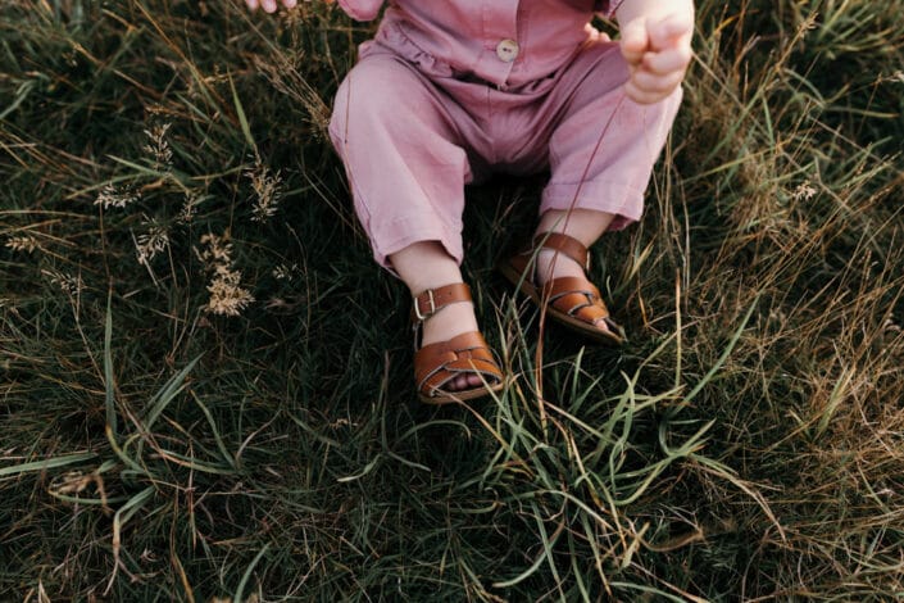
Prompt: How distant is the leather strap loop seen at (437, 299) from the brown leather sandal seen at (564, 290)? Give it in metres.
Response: 0.096 metres

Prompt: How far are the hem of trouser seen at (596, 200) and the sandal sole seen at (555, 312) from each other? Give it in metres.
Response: 0.090 metres

